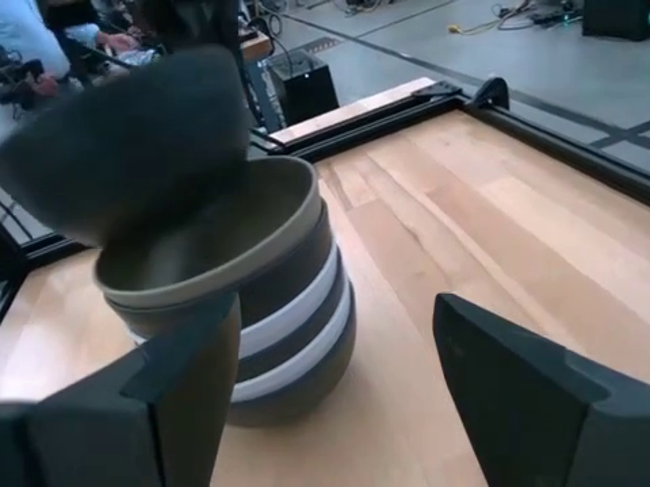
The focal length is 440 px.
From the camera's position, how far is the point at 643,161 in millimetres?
1761

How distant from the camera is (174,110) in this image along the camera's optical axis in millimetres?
198

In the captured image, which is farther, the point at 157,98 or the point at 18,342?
the point at 18,342

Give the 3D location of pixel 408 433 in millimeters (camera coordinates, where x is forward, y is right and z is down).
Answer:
(298, 56, 128)

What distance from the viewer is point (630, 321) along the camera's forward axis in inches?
12.64

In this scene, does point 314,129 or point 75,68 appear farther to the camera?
point 75,68

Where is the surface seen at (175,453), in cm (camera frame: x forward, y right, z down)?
(5.5, -1.9, 2.7)

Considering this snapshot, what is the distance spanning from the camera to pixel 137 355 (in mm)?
68

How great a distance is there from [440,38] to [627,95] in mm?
1906

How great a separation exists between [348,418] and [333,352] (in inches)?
2.95

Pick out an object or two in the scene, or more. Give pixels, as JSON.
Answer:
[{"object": "grey-green bowl", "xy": [215, 250]}, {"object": "black bowl", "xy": [121, 129]}]

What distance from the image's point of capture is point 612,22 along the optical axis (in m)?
2.754

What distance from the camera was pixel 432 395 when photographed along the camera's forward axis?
12.42 inches

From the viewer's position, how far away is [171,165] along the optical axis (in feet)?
0.687

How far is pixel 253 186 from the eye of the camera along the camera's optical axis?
29.6 cm

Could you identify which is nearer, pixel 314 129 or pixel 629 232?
pixel 629 232

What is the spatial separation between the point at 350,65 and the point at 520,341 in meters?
4.051

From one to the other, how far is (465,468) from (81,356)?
392 mm
